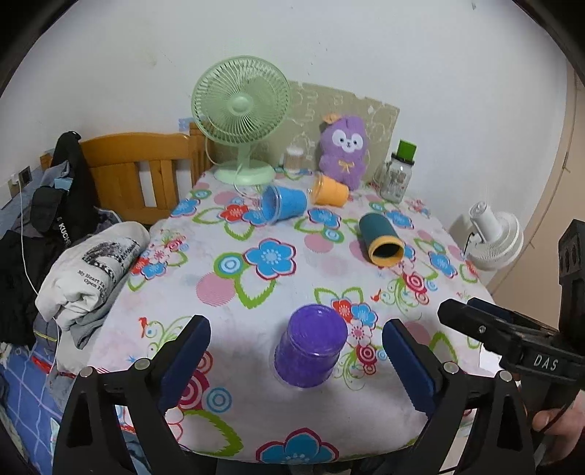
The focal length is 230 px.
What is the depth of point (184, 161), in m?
0.646
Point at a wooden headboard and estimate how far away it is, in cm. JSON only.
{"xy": [112, 157], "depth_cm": 56.3}
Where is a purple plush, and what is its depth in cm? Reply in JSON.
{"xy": [344, 142], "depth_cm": 56.6}
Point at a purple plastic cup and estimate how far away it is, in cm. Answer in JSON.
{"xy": [309, 347], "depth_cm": 17.2}
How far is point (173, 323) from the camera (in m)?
0.244
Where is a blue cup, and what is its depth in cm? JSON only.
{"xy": [281, 203], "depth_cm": 39.8}
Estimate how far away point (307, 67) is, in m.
0.481
